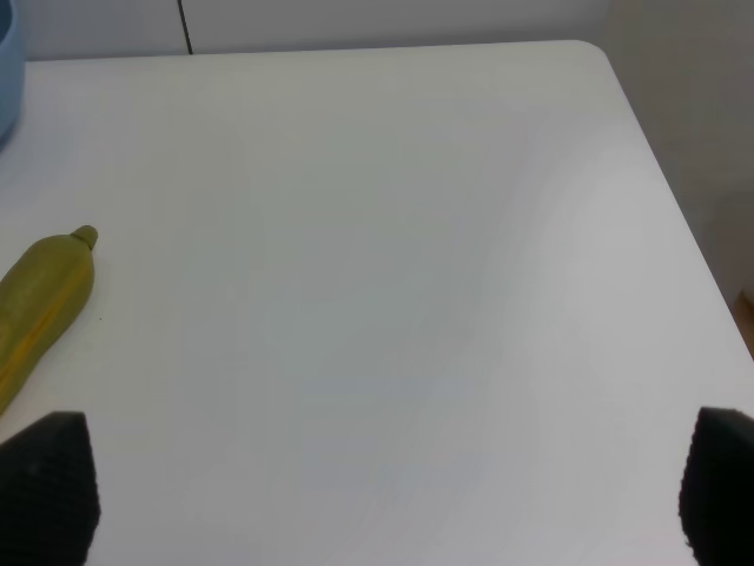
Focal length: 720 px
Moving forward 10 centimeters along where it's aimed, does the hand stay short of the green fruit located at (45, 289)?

yes

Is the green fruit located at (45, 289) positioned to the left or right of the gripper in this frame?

left

